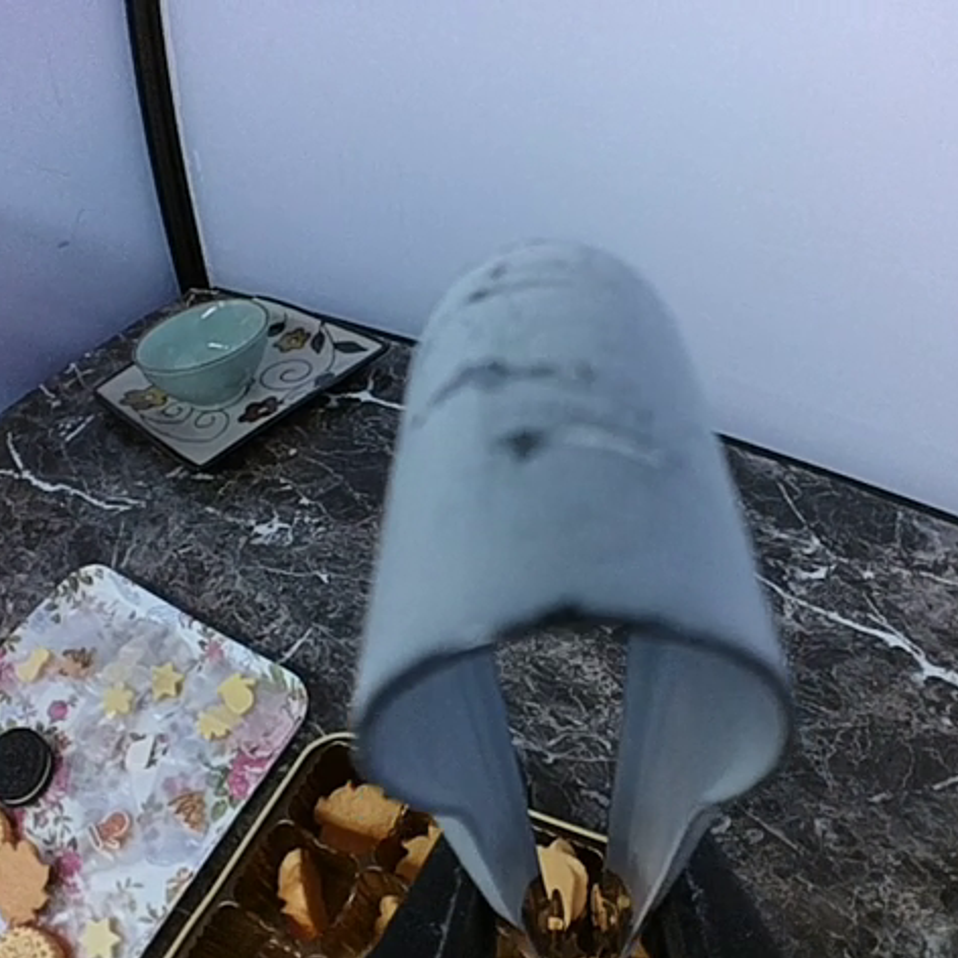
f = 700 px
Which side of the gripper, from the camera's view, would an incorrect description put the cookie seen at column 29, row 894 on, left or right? Right
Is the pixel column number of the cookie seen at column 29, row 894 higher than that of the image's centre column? No
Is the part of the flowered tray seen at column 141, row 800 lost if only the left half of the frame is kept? No
